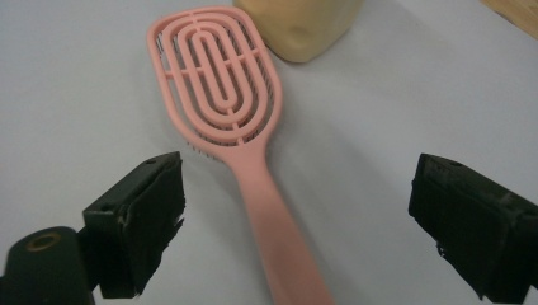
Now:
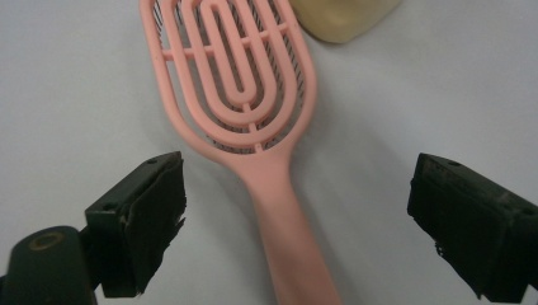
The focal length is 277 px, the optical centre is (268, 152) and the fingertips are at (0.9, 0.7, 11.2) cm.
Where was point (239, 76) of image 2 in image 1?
[223, 89]
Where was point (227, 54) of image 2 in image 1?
[214, 73]
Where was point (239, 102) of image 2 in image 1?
[224, 107]
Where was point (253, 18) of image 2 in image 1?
[232, 46]
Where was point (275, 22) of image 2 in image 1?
[250, 48]
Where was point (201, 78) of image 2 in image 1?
[194, 91]
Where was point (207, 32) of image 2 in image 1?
[198, 57]
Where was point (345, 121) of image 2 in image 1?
[310, 122]
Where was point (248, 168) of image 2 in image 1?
[233, 158]
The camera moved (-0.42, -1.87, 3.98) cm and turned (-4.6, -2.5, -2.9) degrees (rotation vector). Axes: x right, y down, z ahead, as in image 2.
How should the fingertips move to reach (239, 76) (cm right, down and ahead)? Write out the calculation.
Same point in image 1: (223, 89)
Lens distortion: small, but the shift is too small to rely on once the turn is undone
Depth by eye ≈ 14.3 cm
Right of the camera = (x − centre x) × depth / focal length = (239 − 268) × 14.3 / 277 = -1.5 cm
Down from the camera = (y − centre y) × depth / focal length = (76 − 152) × 14.3 / 277 = -3.9 cm
Offset = (right, down, depth) − fingertips = (-1.5, -3.9, 14.3) − (0.9, 0.7, 11.2) = (-2.4, -4.6, 3.1) cm
Between the fingers? no
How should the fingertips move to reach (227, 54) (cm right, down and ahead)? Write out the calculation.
Same point in image 1: (214, 73)
Lens distortion: small
Without the rotation = (214, 73) rotated by (4.6, 2.5, 2.9) degrees = (230, 47)
Parallax in y = 47 − 54 = -7 px, too small to triangulate
Depth by eye ≈ 14.2 cm
Right of the camera = (x − centre x) × depth / focal length = (227 − 268) × 14.2 / 277 = -2.1 cm
Down from the camera = (y − centre y) × depth / focal length = (54 − 152) × 14.2 / 277 = -5.0 cm
Offset = (right, down, depth) − fingertips = (-2.1, -5.0, 14.2) − (0.9, 0.7, 11.2) = (-3.0, -5.7, 3.0) cm
Between the fingers? no
